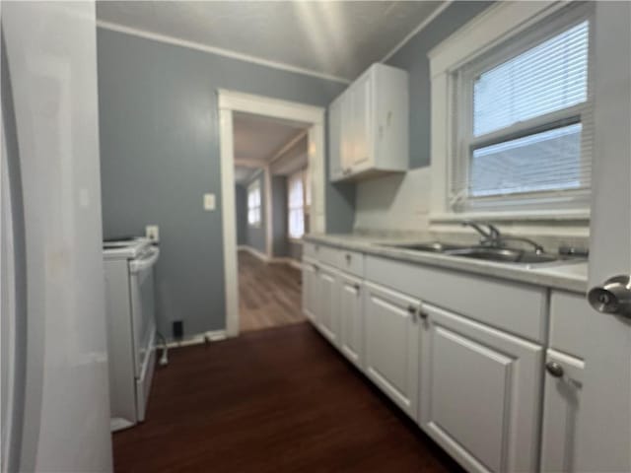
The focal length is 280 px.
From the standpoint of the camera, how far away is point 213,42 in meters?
2.09

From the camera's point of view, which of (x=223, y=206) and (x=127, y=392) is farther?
(x=223, y=206)

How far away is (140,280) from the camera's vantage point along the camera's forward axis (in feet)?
4.66

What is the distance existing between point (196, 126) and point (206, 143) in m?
0.14

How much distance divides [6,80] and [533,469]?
1.34 meters

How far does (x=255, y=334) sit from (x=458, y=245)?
5.69 ft

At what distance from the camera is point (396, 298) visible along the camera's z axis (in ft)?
4.24

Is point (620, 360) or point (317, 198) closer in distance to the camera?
point (620, 360)

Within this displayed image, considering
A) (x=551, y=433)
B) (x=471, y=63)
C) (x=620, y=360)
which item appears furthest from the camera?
(x=471, y=63)

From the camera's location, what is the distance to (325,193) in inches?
105

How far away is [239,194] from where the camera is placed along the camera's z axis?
9.42 meters

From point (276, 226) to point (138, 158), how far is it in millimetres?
4547

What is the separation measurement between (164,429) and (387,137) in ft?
7.13

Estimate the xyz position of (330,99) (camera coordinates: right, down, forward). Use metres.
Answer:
(0.14, -1.28, 2.59)

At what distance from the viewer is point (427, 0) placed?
168 cm

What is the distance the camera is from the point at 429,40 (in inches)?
73.6

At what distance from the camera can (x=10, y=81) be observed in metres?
0.32

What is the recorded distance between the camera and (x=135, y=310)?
1299 mm

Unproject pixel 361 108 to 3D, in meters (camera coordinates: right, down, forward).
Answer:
(0.34, -0.96, 2.08)

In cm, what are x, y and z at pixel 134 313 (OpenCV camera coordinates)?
(-84, 36, 129)

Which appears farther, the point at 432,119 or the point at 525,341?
the point at 432,119

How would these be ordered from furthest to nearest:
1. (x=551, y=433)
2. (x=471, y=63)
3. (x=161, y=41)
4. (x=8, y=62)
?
1. (x=161, y=41)
2. (x=471, y=63)
3. (x=551, y=433)
4. (x=8, y=62)

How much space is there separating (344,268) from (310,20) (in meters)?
1.64
